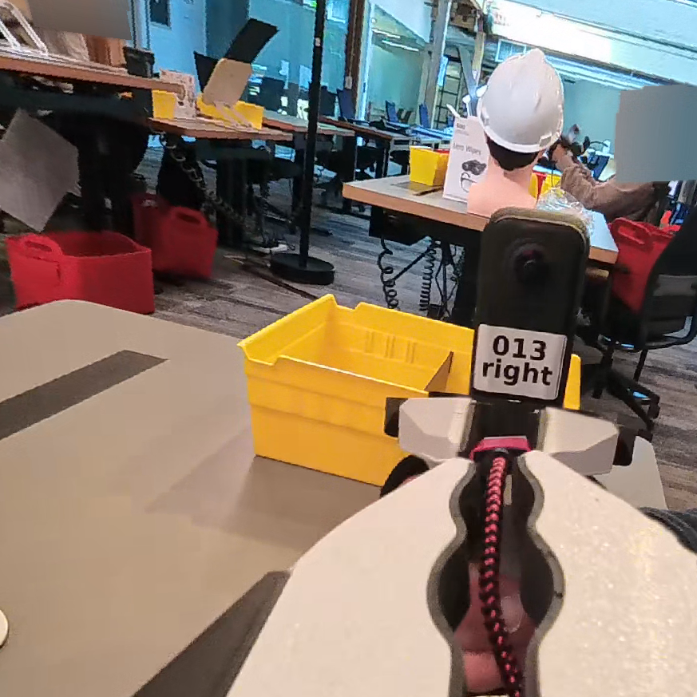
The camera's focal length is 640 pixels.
Which is further off, the grey table at (77, 495) or the spot at (13, 146)? Answer: spot at (13, 146)
Find the distance between the spot at (639, 680) and the camera. Report lengths in mm. Number only. Answer: 64
Report the depth value at the spot at (536, 651). Report lengths in mm. Number only. Answer: 71
Measure the spot at (536, 651) to the spot at (504, 647), straight line. Report lengths in mm. Number only. Answer: 42
which one closer to camera, the spot at (12, 141) or the spot at (675, 276)? Answer: spot at (675, 276)
